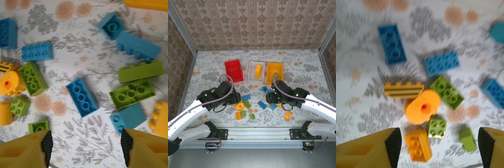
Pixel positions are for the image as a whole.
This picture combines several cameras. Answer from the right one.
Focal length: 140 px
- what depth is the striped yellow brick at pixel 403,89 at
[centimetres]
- 21.3 cm.
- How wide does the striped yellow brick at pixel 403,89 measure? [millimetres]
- 22 mm.
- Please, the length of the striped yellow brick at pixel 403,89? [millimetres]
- 59 mm.
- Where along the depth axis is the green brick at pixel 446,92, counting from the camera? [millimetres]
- 249 mm.
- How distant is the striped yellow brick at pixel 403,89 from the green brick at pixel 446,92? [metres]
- 0.080 m.
